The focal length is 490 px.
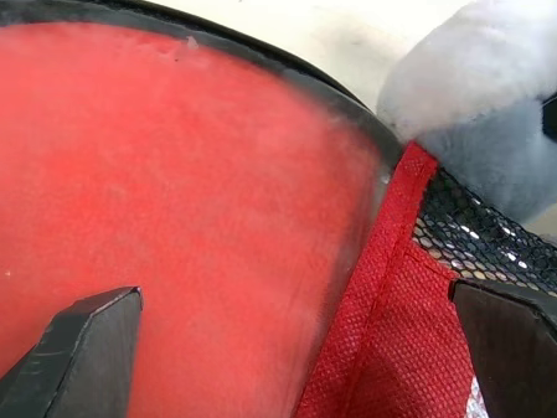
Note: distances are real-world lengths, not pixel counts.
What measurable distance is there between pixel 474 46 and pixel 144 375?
137 mm

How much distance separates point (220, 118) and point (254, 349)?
3.27 inches

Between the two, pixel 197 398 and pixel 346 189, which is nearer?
pixel 197 398

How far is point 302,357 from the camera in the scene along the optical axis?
114 millimetres

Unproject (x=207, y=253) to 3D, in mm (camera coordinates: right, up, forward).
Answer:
(-18, -12, 124)

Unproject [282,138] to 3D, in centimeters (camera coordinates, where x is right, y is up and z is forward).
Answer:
(0.1, 2.3, 16.5)

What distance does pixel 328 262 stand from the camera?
0.13 meters

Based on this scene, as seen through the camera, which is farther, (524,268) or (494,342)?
(524,268)

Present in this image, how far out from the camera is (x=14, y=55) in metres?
0.15

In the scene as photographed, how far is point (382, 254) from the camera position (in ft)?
0.43

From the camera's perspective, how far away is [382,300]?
0.13 meters

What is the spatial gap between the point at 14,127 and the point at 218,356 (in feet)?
0.28

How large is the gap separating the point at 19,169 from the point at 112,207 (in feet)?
0.09

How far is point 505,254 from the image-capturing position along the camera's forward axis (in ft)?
0.48

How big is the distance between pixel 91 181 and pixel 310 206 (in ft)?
0.20

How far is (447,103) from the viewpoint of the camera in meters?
0.16

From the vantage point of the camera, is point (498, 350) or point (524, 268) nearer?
point (498, 350)

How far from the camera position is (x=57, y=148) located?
132 millimetres

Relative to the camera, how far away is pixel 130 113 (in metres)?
0.15

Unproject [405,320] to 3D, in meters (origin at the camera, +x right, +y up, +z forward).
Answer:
(0.032, -0.029, 0.125)

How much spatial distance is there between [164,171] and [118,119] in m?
0.03
